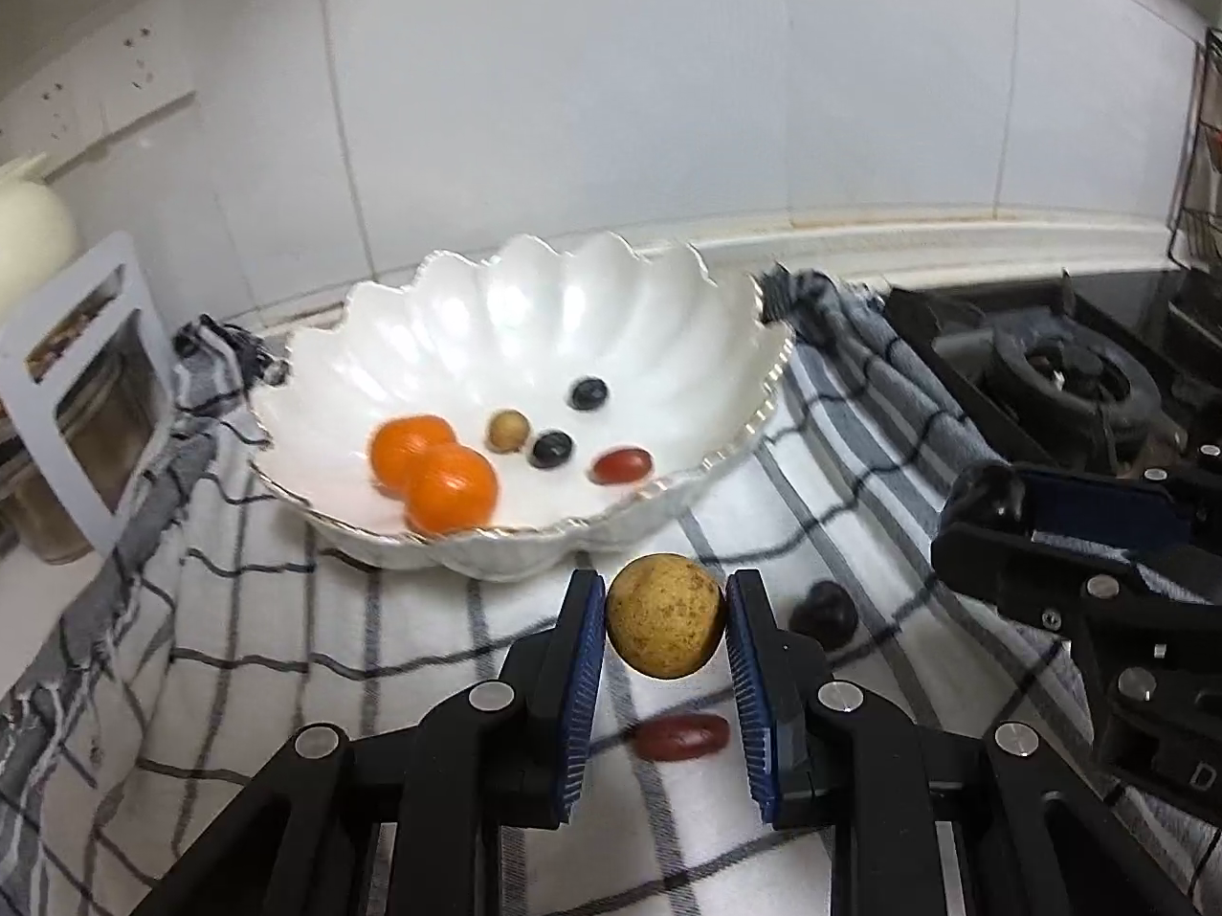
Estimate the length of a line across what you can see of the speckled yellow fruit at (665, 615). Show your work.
Physical size: about 2.7 cm
Edges: (665, 552), (665, 680)
Size in the image = 680 - 552 = 128 px
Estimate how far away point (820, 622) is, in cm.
20.9
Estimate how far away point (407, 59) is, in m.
0.306
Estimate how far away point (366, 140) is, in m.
0.331
